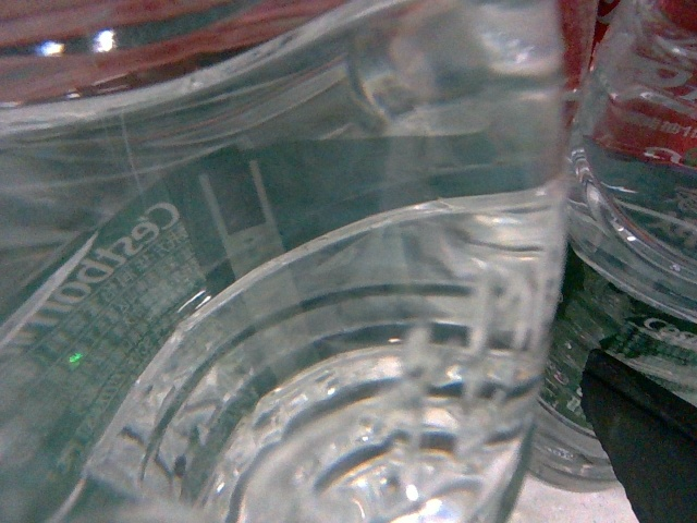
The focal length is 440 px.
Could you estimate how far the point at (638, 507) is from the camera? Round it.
approx. 8 centimetres
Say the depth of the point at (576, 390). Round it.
approx. 9 centimetres
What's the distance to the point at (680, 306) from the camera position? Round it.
approx. 9 centimetres
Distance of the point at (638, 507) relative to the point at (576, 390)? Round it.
approx. 2 centimetres
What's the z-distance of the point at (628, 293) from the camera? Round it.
approx. 9 centimetres
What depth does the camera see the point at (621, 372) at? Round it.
approx. 9 centimetres
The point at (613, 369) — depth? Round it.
approx. 9 centimetres
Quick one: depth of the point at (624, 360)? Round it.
approx. 10 centimetres
